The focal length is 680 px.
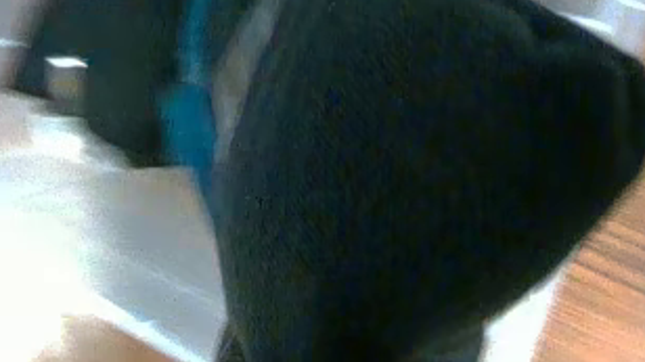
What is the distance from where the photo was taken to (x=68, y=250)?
501 millimetres

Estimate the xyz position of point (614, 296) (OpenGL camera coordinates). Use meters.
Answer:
(0.146, -0.057, -0.358)

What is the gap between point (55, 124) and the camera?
0.492 meters

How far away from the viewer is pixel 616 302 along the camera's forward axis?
358mm

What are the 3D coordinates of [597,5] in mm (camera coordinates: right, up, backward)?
(136, 88, -342)

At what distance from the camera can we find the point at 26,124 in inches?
19.84

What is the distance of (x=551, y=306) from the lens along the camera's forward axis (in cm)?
37.1

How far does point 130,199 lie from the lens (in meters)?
0.473

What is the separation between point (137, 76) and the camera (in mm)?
392

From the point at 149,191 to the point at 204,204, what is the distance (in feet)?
0.144

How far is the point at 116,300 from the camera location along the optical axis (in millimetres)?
488

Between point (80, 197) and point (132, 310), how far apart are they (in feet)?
0.297

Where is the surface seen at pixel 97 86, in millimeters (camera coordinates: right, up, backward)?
(-137, 57, -401)

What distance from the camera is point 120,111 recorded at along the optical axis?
0.401 m
